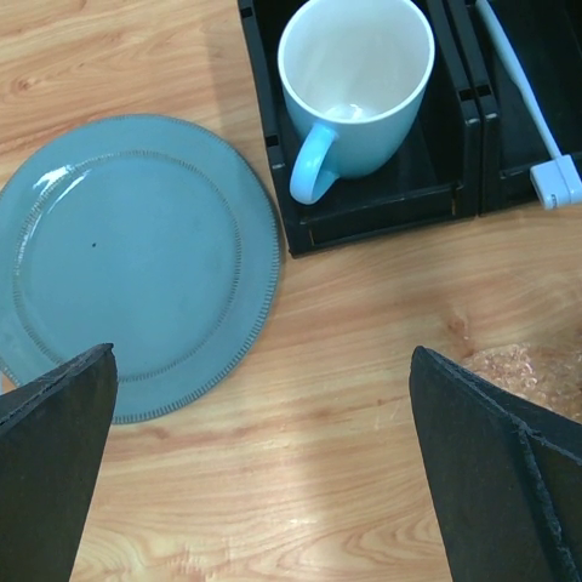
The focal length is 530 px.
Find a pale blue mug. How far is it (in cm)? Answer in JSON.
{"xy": [358, 43], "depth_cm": 31.5}
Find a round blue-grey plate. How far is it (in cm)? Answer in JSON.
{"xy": [126, 255], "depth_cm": 37.7}
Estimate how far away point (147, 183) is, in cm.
38.4
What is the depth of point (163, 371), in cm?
35.3
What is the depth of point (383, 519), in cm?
32.7
